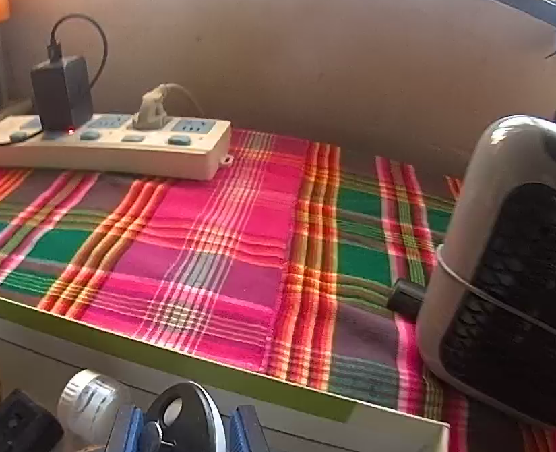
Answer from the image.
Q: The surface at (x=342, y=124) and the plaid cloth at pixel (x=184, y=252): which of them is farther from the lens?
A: the surface at (x=342, y=124)
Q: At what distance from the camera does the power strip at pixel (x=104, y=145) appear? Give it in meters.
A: 0.318 meters
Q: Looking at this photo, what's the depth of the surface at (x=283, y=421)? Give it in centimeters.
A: 14.8 centimeters
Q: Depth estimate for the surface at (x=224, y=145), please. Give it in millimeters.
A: 350 millimeters
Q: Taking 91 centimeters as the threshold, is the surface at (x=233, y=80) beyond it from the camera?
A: no
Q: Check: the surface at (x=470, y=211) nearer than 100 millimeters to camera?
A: no
